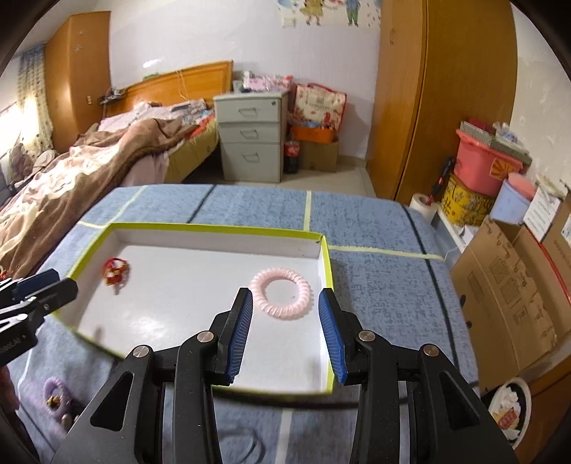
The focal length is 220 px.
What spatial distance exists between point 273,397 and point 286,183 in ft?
4.368

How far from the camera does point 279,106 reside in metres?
1.037

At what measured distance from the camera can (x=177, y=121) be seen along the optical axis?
1.077 metres

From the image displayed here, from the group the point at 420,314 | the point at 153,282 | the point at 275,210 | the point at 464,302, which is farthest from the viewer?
the point at 464,302

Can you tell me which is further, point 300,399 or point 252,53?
point 252,53

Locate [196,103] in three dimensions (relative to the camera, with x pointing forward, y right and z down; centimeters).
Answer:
(122.8, -60.9, -94.8)

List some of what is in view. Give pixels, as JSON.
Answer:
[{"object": "pink coil tie", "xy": [281, 293]}]

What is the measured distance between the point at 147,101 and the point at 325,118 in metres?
1.520

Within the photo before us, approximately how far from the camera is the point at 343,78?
1.207m

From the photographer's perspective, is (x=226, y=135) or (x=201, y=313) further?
(x=226, y=135)

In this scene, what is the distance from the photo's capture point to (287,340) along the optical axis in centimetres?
16.5

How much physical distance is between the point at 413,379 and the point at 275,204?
268 mm

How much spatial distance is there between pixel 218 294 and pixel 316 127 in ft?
4.627

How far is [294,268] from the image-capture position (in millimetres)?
221

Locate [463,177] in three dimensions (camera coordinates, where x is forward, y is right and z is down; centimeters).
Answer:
(64.9, 73.4, -25.7)

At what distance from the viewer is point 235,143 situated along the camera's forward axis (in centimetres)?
120.8

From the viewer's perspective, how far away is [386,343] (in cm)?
7.1

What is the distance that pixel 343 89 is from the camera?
1.263 meters
